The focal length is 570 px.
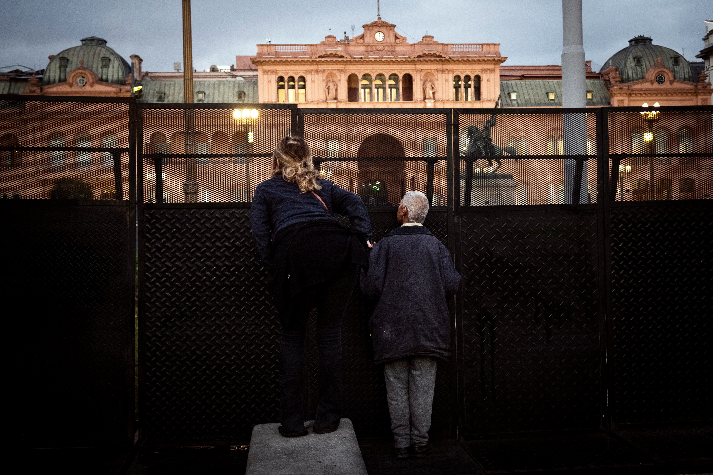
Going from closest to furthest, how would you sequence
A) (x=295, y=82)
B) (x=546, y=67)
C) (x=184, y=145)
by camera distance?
(x=184, y=145) < (x=295, y=82) < (x=546, y=67)

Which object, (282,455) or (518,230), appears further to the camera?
(518,230)

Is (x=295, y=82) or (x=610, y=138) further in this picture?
(x=295, y=82)

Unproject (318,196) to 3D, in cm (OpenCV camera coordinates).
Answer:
(-26, -28, 393)

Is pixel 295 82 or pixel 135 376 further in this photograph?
pixel 295 82

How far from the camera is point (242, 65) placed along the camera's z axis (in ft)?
219

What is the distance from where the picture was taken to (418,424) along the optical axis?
4.36 metres

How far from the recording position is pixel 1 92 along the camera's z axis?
179 feet

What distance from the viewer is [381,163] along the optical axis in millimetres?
4945

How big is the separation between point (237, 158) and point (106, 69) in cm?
5783

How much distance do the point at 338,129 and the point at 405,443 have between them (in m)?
2.61

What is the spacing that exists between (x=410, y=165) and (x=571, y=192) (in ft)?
4.89

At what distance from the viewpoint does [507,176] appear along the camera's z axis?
5.09m

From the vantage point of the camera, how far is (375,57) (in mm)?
52531

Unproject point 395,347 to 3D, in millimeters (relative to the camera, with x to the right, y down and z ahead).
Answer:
(288, 820, 4281)

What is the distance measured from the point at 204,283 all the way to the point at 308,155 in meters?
1.62

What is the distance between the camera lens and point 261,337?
4.83 m

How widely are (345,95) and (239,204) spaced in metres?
49.0

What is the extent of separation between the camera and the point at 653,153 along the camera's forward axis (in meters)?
5.12

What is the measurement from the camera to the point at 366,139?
15.8 feet

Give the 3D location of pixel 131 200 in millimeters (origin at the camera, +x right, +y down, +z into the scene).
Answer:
(-1867, -307, 4766)

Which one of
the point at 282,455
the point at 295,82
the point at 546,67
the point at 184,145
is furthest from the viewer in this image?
the point at 546,67

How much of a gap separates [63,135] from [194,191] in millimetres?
1103
